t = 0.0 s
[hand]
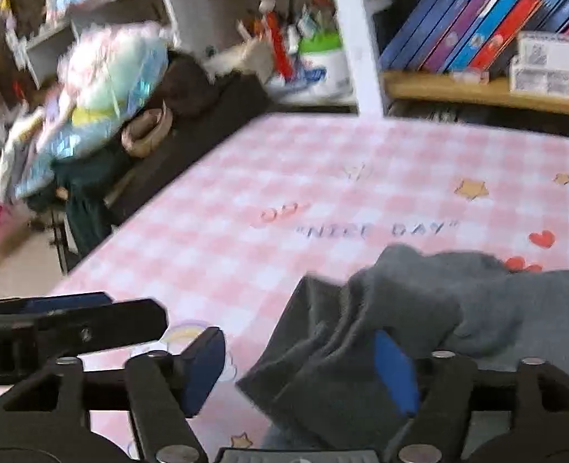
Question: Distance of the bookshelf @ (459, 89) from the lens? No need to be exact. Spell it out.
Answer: fifty-two centimetres

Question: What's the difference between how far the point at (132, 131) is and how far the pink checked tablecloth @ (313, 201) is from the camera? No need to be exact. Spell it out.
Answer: eighteen centimetres

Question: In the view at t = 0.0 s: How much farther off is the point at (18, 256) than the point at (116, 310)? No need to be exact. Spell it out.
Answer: one hundred ninety-six centimetres

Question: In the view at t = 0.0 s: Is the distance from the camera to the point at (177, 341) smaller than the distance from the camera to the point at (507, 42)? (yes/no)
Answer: yes

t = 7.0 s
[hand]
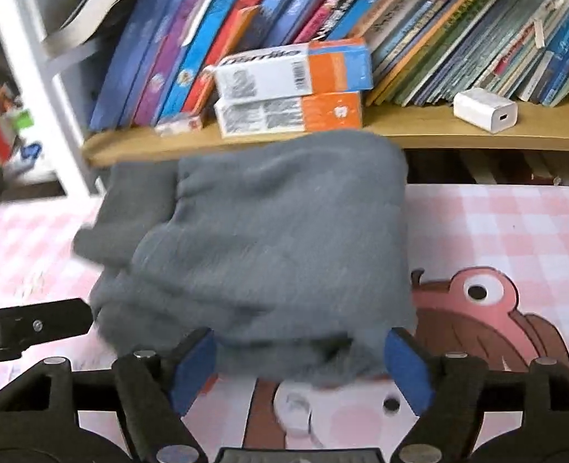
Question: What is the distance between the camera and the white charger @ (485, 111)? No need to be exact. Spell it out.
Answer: thirty-four centimetres

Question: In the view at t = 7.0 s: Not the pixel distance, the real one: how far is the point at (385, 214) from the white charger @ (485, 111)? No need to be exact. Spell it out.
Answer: nineteen centimetres

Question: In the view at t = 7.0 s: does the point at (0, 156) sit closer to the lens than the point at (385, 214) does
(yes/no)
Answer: no

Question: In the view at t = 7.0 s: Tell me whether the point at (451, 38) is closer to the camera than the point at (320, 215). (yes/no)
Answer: no

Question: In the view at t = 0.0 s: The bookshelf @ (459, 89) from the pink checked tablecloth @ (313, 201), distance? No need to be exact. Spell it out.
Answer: twenty-eight centimetres

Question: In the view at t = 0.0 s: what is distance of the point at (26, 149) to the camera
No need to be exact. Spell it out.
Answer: sixty-six centimetres

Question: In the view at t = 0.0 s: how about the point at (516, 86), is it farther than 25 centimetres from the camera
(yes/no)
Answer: yes

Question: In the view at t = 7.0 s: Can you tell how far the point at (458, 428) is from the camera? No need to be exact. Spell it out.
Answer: six centimetres

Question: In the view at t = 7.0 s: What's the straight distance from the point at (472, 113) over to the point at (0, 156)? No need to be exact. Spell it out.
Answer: sixty-three centimetres

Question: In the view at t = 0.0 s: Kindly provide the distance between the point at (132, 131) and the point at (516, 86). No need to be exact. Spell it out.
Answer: fifty-nine centimetres

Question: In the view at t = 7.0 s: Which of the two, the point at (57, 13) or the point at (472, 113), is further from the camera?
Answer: the point at (57, 13)

